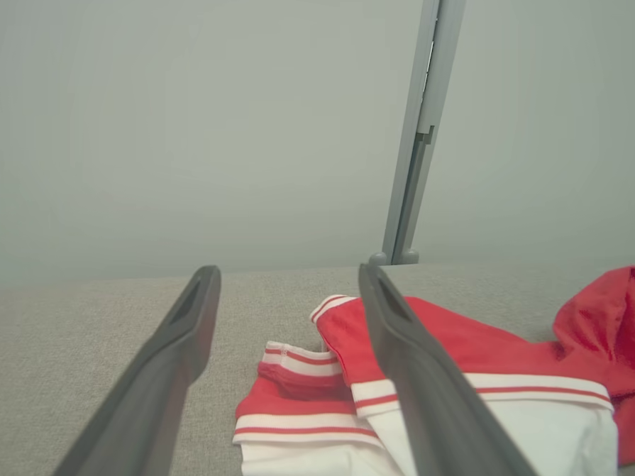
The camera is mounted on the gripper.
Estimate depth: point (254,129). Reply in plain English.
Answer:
The estimated depth of point (254,129) from the camera is 60.0 centimetres.
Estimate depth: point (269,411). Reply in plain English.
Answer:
The estimated depth of point (269,411) from the camera is 21.4 centimetres.
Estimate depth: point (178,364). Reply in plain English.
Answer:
The estimated depth of point (178,364) from the camera is 7.1 centimetres.
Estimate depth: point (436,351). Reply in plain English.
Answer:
The estimated depth of point (436,351) from the camera is 7.5 centimetres.
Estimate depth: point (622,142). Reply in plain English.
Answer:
The estimated depth of point (622,142) from the camera is 77.6 centimetres.
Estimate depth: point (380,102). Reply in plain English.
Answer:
The estimated depth of point (380,102) from the camera is 63.2 centimetres.
